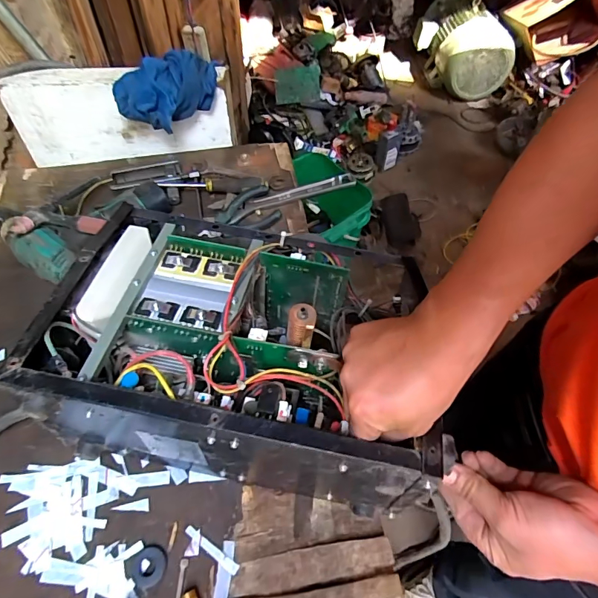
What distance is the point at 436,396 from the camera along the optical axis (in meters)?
0.283

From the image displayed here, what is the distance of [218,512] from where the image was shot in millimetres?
400

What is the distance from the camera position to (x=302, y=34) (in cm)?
143.9

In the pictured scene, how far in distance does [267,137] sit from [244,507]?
1.259 m

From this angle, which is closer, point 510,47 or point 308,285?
point 308,285

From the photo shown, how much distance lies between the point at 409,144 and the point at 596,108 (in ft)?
4.472

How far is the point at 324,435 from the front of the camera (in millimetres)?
306

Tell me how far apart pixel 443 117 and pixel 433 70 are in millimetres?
196

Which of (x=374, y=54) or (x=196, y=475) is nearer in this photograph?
(x=196, y=475)

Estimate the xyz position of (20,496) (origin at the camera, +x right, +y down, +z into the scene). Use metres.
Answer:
(-0.256, 0.181, 0.396)

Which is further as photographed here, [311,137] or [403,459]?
[311,137]

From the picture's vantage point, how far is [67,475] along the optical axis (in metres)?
0.410

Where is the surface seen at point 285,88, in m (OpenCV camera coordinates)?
(-0.048, -0.768, 1.495)

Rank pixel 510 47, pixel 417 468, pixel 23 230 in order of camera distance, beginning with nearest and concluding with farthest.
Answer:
pixel 417 468 < pixel 23 230 < pixel 510 47

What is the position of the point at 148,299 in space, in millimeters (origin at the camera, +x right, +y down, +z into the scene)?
(-141, -1, 394)

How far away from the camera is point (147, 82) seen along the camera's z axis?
22.52 inches

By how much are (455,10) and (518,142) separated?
1.727 ft

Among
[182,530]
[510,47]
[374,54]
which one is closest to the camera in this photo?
[182,530]

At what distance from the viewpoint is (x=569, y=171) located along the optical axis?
0.271m

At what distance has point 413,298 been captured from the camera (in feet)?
1.386

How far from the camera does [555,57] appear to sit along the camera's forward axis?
1431 millimetres

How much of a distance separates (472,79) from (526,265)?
158.3 cm

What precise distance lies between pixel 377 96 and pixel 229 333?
1438mm
